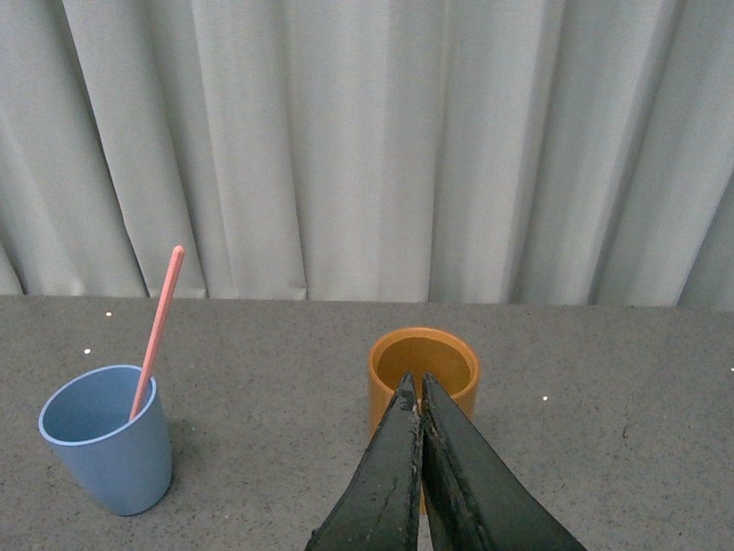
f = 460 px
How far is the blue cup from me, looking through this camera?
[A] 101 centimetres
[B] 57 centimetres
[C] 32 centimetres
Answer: [C] 32 centimetres
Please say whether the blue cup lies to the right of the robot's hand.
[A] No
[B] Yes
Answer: [A] No
